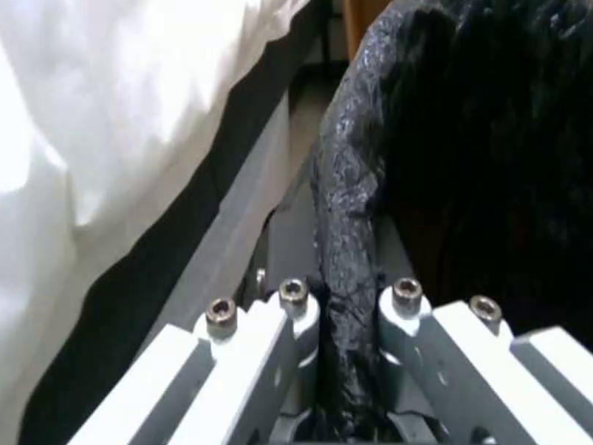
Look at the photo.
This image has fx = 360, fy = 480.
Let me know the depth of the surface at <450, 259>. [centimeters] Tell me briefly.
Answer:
The surface at <450, 259> sits 20.5 centimeters from the camera.
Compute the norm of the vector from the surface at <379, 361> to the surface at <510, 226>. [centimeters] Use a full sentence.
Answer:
As the crow flies, the surface at <379, 361> to the surface at <510, 226> is 14.3 centimeters.
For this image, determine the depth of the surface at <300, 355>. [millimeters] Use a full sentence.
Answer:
Along the camera's viewing axis, the surface at <300, 355> is 91 millimeters out.
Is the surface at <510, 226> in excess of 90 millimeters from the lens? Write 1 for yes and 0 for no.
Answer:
1
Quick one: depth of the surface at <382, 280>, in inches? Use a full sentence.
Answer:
The surface at <382, 280> lies at roughly 3.9 inches from the camera.
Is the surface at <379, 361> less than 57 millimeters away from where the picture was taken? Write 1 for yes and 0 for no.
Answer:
0
